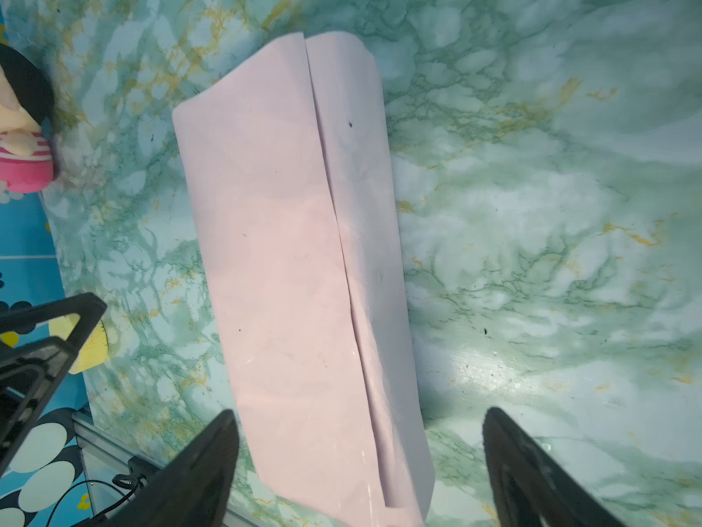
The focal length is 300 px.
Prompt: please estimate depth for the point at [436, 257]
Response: approximately 219 mm

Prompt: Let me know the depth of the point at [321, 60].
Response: approximately 153 mm

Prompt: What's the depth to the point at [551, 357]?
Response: approximately 200 mm

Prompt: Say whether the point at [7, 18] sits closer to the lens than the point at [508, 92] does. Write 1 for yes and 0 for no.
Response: 0

